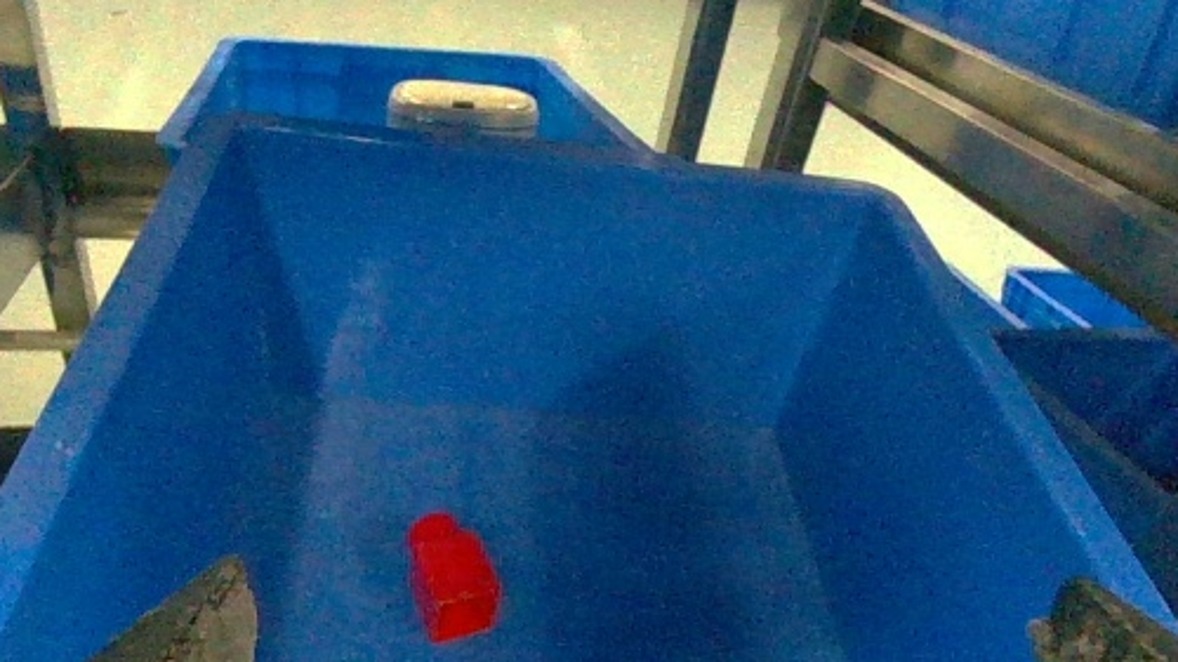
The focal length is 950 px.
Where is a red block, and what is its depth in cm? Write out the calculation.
Position in the image: (453, 578)
Edge pixels: (434, 511), (470, 636)
Size in pixels = √((470 - 434)² + (636 - 511)²) = 130 px
Actual size ≈ 6.5 cm
Distance = focal length · actual size / size in pixels = 950 · 6.5 / 130 = 47.5 cm
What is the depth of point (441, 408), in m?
0.585
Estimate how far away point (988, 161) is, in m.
0.707
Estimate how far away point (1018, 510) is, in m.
0.353
